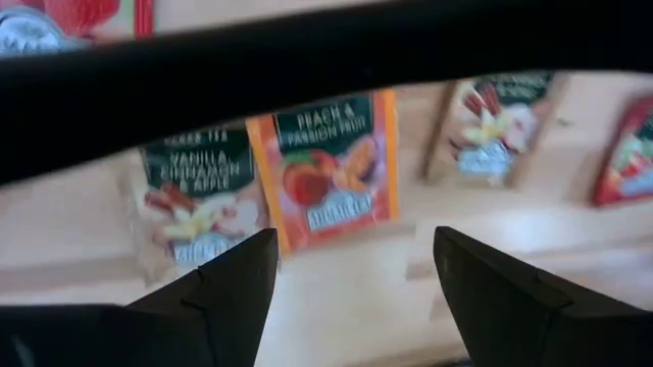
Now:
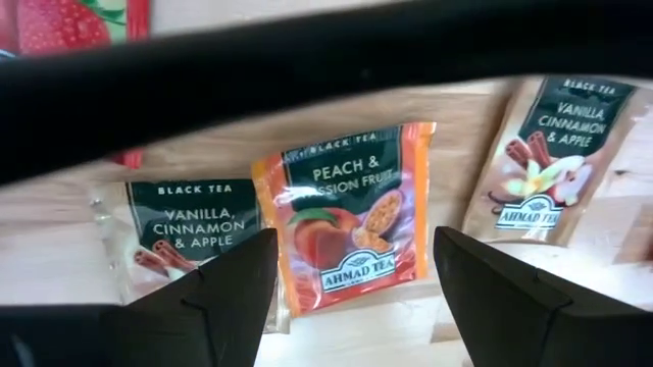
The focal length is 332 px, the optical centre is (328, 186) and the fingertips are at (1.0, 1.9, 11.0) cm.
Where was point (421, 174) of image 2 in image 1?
[391, 123]
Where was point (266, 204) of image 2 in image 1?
[258, 150]
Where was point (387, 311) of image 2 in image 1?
[366, 249]
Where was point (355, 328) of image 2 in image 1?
[339, 266]
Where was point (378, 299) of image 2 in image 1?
[357, 236]
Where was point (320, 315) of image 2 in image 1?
[308, 252]
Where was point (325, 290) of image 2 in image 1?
[312, 229]
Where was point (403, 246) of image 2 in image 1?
[377, 187]
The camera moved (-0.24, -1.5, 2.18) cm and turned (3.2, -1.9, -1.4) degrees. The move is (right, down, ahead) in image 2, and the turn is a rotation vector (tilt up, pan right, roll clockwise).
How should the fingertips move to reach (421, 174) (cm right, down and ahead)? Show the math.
Same point in image 1: (391, 123)
Lens distortion: small
Corrected for the turn = (391, 123) rotated by (-3.2, 1.9, 1.4) degrees = (403, 143)
Shift in y = 143 - 174 = -31 px
Pixels from centre = 143 - 186 = -43 px
Depth = (focal length · move down - pixels from centre · move ahead) / shift = (332 · (-1.5) - (-43) · 2.18) / (-31) = (-498 - (-93.74)) / (-31) = -404.26 / (-31) = 13.0 cm
Right of the camera = (x - centre x) · depth / focal length = (421 - 328) · 13.0 / 332 = 3.6 cm
Down from the camera = (y - centre y) · depth / focal length = (174 - 186) · 13.0 / 332 = -0.5 cm
Offset = (right, down, depth) - fingertips = (3.6, -0.5, 13.0) - (1.0, 1.9, 11.0) = (2.6, -2.4, 2.0) cm
Between the fingers? no
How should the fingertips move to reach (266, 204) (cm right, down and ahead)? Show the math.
Same point in image 1: (258, 150)
Lens distortion: small
Corrected for the turn = (258, 150) rotated by (-3.2, 1.9, 1.4) degrees = (270, 167)
Shift in y = 167 - 204 = -37 px
Pixels from centre = 167 - 186 = -19 px
Depth = (focal length · move down - pixels from centre · move ahead) / shift = (332 · (-1.5) - (-19) · 2.18) / (-37) = (-498 - (-41.42)) / (-37) = -456.58 / (-37) = 12.3 cm
Right of the camera = (x - centre x) · depth / focal length = (266 - 328) · 12.3 / 332 = -2.3 cm
Down from the camera = (y - centre y) · depth / focal length = (204 - 186) · 12.3 / 332 = 0.7 cm
Offset = (right, down, depth) - fingertips = (-2.3, 0.7, 12.3) - (1.0, 1.9, 11.0) = (-3.3, -1.2, 1.3) cm
Between the fingers? no
